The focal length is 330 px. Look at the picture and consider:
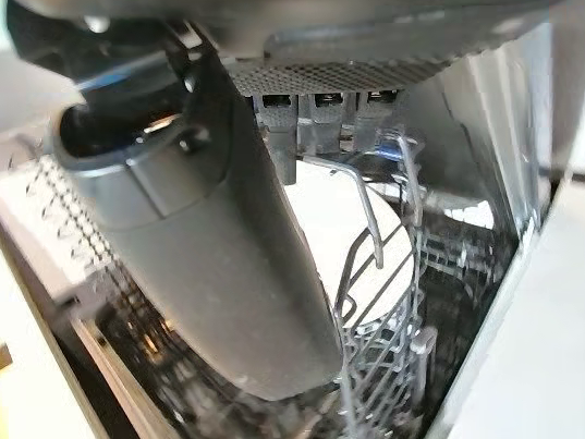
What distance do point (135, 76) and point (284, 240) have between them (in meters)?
0.041

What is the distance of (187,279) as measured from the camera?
0.066 metres

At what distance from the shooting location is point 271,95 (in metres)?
0.102

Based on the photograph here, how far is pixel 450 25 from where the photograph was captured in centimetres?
5.5

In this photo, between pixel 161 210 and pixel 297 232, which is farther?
pixel 297 232

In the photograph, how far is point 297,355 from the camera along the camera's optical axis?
0.297 feet

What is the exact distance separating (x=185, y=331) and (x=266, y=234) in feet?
0.116

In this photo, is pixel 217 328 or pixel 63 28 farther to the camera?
pixel 217 328

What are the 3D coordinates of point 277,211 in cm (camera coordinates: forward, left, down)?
(7.2, 0.3, -0.2)

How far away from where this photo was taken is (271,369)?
0.298ft

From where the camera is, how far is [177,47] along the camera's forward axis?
0.052 meters

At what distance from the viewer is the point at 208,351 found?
3.41 inches

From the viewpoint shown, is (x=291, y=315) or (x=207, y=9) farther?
(x=291, y=315)

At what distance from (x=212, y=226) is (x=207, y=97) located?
0.84 inches

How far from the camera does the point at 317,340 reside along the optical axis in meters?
0.094

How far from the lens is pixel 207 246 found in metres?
0.061

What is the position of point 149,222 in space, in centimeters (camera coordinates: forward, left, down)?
(5.8, 2.5, 0.1)

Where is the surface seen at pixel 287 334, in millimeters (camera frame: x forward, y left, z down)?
(84, 1, 30)

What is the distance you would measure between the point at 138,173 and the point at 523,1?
0.221 feet

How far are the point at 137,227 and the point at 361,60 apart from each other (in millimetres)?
53
